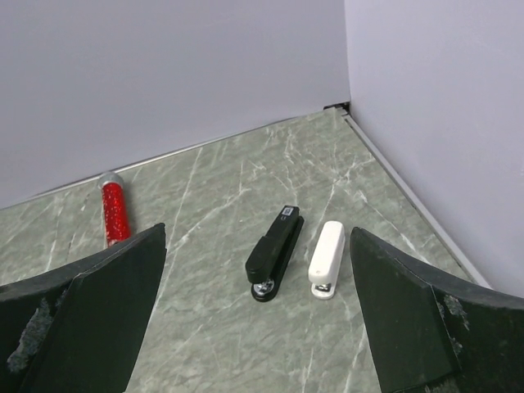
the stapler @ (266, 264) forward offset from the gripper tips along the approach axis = 120 mm.
